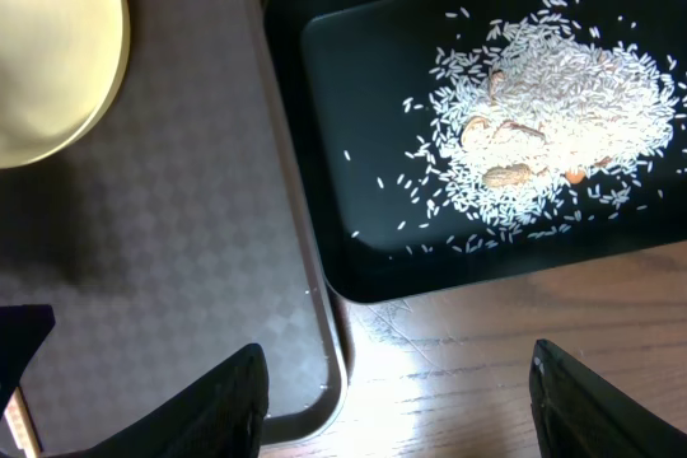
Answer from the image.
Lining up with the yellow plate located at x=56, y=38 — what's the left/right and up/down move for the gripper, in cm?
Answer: left: 22, up: 7
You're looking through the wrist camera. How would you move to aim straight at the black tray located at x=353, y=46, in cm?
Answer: left: 2, up: 7
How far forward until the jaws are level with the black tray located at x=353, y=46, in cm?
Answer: 21
